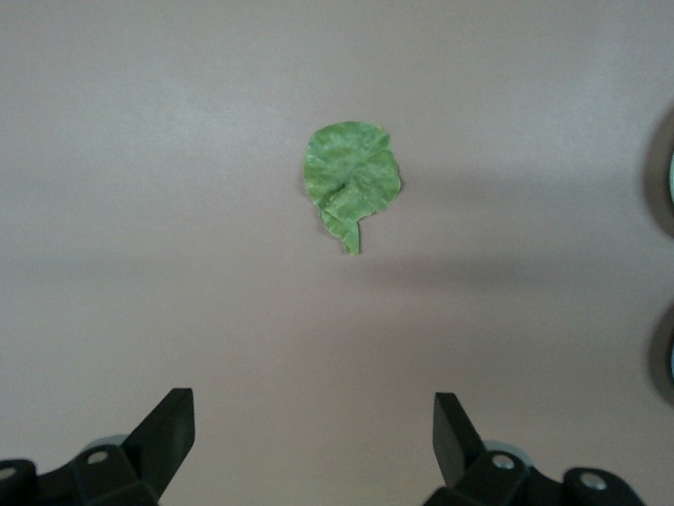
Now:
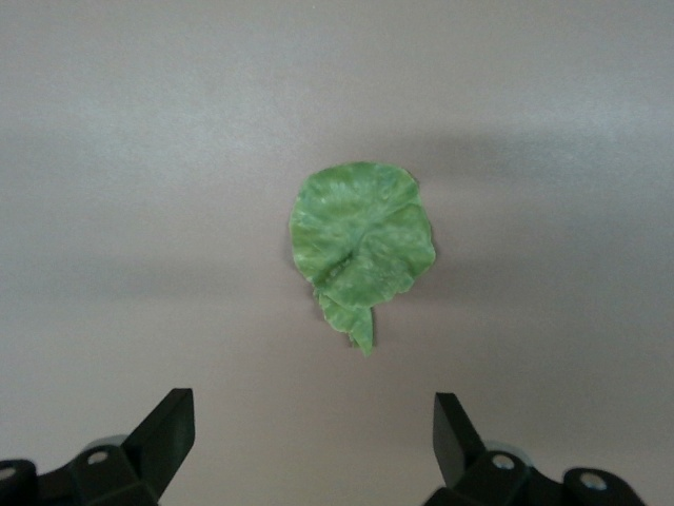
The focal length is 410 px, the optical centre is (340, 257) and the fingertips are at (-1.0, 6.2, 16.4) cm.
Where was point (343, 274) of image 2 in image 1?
[338, 197]
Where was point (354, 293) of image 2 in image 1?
[346, 210]
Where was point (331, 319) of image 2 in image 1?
[330, 229]
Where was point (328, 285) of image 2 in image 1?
[328, 205]
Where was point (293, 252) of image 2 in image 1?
[305, 182]
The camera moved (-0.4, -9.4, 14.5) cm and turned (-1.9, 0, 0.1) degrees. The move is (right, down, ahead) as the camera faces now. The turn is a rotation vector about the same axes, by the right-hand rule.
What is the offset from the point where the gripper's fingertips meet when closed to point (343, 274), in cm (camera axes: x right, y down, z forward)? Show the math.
Same point in image 1: (338, 197)
Lens distortion: small
Without the rotation = (338, 197) rotated by (1.9, 0, -0.1) degrees = (338, 183)
Parallax in y = 183 - 274 = -91 px
Pixels from centre = 183 - 257 = -74 px
Depth = (focal length * move down - pixels from centre * move ahead) / parallax = (410 * (-9.4) - (-74) * 14.5) / (-91) = (-3854 - (-1073)) / (-91) = -2781 / (-91) = 30.6 cm
Right of the camera = (x - centre x) * depth / focal length = (343 - 340) * 30.6 / 410 = 0.2 cm
Down from the camera = (y - centre y) * depth / focal length = (274 - 257) * 30.6 / 410 = 1.3 cm
From the fingertips = (right, down, depth) - fingertips = (0.2, 1.3, 30.6) - (-1.0, 6.2, 16.4) = (1.2, -4.9, 14.2) cm
Would closing now pinch that exact spot? no
